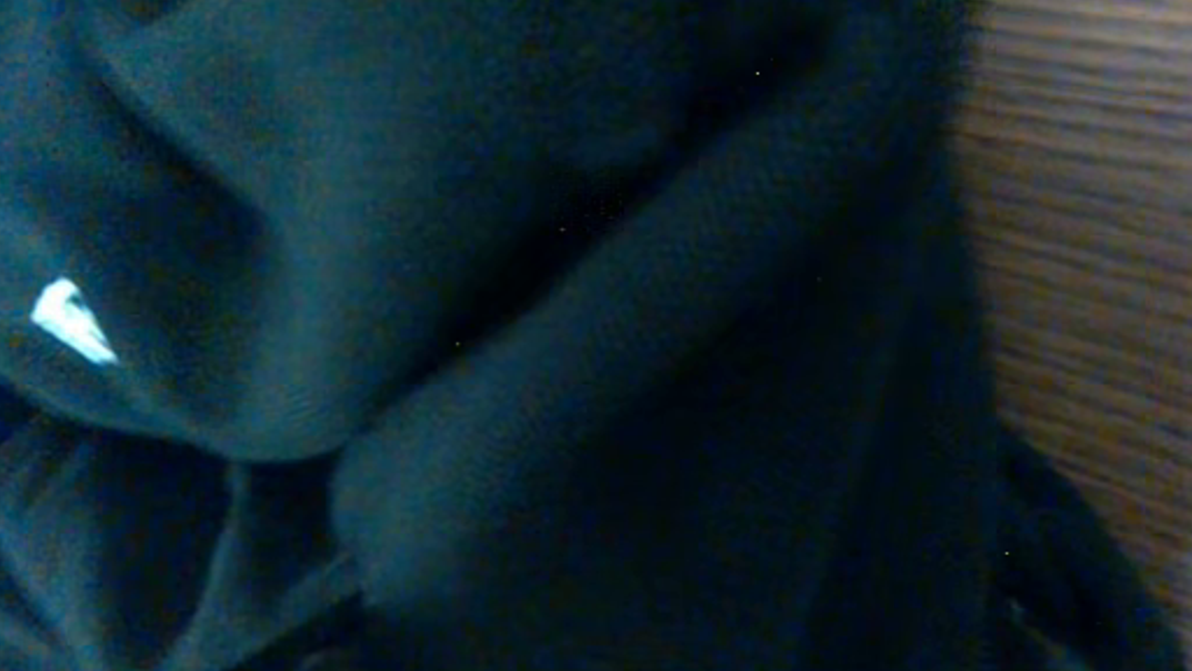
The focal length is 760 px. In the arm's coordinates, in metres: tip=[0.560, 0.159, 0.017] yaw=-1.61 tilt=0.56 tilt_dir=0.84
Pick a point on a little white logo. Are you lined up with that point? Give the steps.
Little white logo: at (64, 318)
Going straight down, the gripper lands at: (690, 631)
Error right in the image ≈ -0.118 m
Error up in the image ≈ 0.036 m
Image right, in the arm's axes = (cos(yaw), sin(yaw)) = (cos(-1.61), sin(-1.61)) = (-0.039, -0.999)
Image up, in the arm's axes = (-sin(yaw), cos(yaw)) = (0.999, -0.039)
Move = error right · image right + error up · image up = -0.118 · (-0.039, -0.999) + 0.036 · (0.999, -0.039) = (0.041, 0.116) m
New position = tip + move = (0.560, 0.159) + (0.041, 0.116) = (0.601, 0.275) m
Length of the move = √(0.041² + 0.116²) = 0.123 m
Lined up (within 0.02 m)? 0.123 ≥ 0.02, so no
